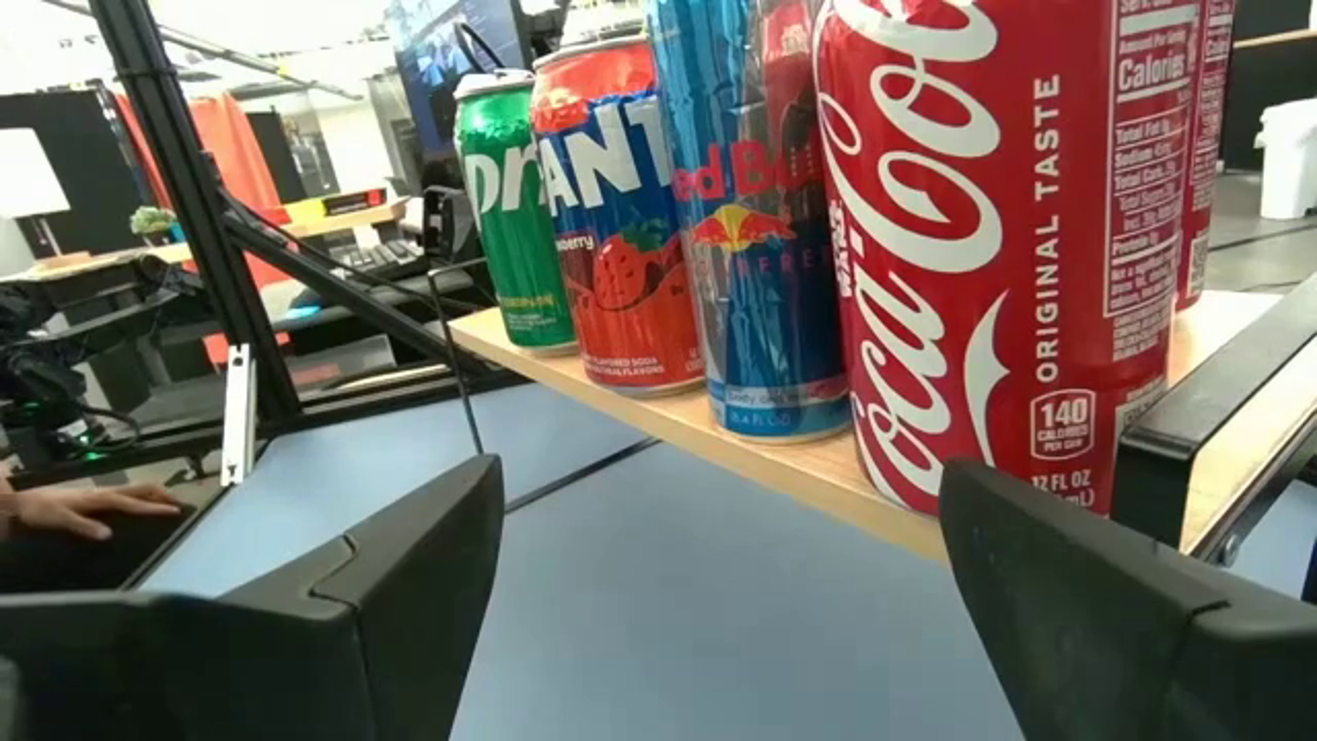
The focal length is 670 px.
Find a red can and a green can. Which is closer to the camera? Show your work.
Red can: pixel (1003, 103), depth ≈ 13.0 cm
Green can: pixel (496, 140), depth ≈ 32.9 cm
Comparison: 13.0 < 32.9
Answer: red can
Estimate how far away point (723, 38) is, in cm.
19.2
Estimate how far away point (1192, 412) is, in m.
0.148
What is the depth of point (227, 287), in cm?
69.4
